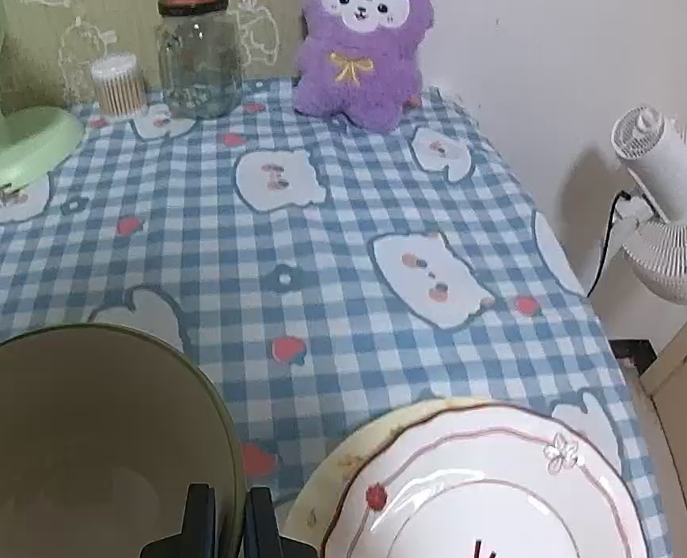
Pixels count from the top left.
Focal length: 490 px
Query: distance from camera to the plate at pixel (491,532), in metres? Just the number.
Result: 0.220
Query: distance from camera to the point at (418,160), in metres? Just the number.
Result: 0.482
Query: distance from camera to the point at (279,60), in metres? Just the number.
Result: 0.567
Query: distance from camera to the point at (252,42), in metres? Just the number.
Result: 0.542
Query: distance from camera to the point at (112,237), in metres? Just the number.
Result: 0.370
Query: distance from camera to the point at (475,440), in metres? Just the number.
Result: 0.233
